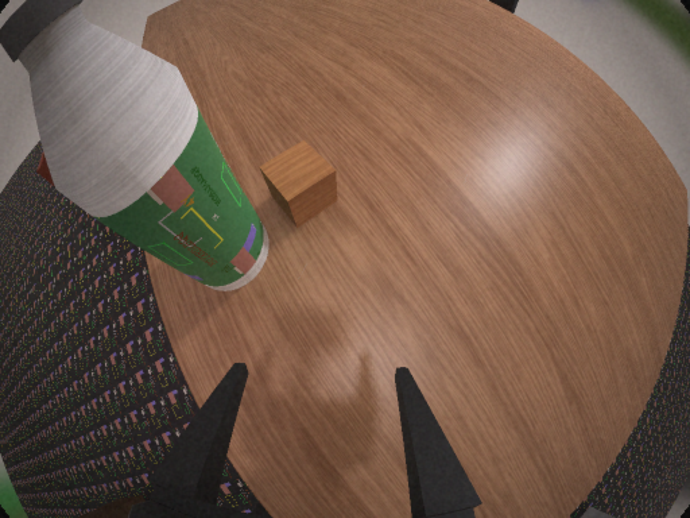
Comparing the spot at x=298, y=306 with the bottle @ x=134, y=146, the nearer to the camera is the bottle @ x=134, y=146.
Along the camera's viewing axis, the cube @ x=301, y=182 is 7 inches out.
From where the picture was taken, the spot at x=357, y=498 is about 5 inches away.
